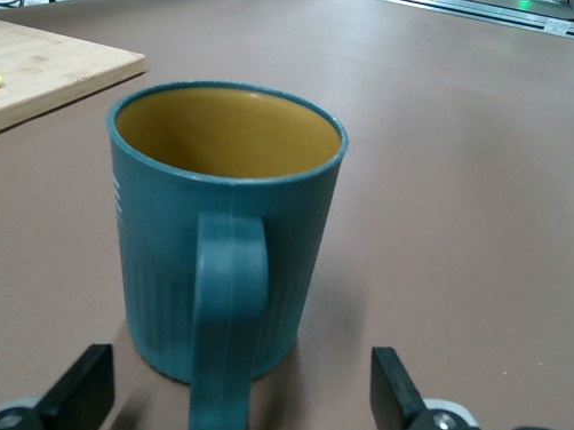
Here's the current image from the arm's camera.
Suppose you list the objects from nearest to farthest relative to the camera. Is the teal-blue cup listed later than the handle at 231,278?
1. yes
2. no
1
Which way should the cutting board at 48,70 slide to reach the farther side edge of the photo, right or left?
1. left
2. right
2
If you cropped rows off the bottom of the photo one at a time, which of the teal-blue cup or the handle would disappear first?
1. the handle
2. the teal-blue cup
1
